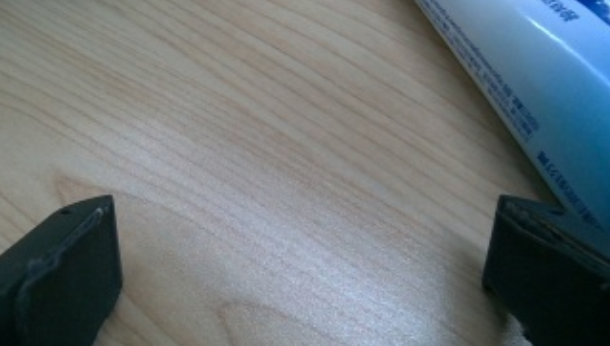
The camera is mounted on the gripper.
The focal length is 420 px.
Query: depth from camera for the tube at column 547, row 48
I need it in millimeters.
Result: 106
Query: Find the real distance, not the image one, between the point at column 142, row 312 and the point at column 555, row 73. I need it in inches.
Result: 4.4
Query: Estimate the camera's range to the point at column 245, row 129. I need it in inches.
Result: 4.7
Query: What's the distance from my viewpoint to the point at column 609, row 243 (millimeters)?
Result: 69
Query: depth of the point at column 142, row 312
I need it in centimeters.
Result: 9.2
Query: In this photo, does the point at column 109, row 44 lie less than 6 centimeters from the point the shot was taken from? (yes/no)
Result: No
